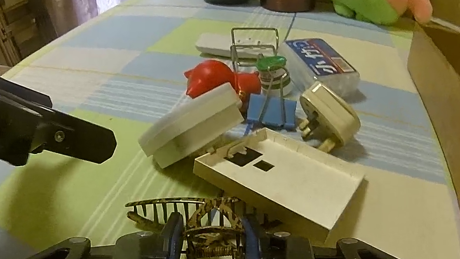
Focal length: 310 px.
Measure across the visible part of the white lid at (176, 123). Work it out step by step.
True size ~ 7.3 cm
Endpoints: (139, 144), (235, 92)
Size in the image = sqrt((235 - 139)**2 + (144 - 92)**2) = 109 px
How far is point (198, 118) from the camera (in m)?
0.185
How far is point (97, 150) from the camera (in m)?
0.145
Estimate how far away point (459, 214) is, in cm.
16.7
